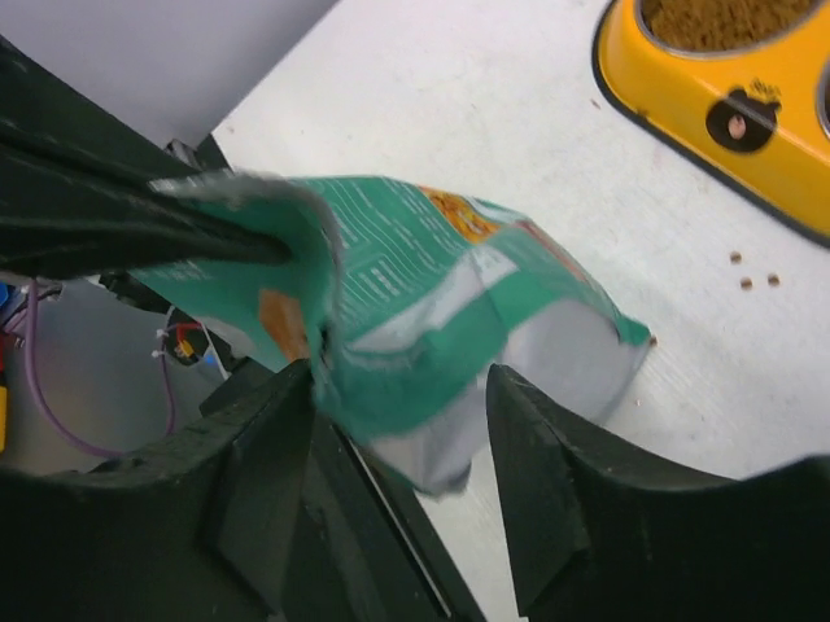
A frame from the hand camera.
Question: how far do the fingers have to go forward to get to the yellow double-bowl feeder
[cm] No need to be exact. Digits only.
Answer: 27

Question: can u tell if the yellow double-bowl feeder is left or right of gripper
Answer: right

